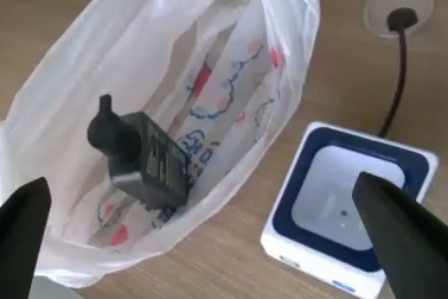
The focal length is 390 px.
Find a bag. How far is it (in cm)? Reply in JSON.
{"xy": [197, 59], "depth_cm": 43.1}
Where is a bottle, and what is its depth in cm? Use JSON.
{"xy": [147, 157], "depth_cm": 32.4}
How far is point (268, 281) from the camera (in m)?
0.35
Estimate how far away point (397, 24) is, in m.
0.36
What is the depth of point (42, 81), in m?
0.34
